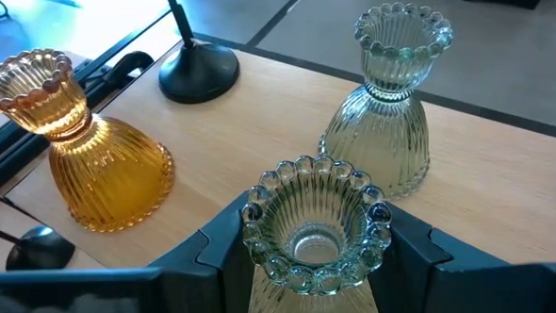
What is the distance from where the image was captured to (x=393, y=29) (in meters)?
0.13

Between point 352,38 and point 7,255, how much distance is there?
1.89m

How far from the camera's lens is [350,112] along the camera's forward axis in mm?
175

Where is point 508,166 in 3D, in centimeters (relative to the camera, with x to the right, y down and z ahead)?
(14.1, 0.6, 18.4)

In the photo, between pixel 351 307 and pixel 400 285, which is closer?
pixel 400 285

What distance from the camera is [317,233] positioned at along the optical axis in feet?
0.32

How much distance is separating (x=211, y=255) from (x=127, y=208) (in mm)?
143

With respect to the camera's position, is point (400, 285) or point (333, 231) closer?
point (400, 285)

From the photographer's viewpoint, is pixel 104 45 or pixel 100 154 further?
pixel 104 45

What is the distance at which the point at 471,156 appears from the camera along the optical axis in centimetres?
19.1

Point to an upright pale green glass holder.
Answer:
(314, 234)

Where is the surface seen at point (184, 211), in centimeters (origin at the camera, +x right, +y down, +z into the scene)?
(-5.7, 3.4, 18.8)

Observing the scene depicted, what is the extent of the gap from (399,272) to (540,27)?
7.678ft

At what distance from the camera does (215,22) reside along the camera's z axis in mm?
2147

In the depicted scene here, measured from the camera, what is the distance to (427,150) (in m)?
0.18

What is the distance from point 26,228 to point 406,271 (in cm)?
44.0

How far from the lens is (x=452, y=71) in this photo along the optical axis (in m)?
1.60

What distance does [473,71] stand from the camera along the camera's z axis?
62.43 inches
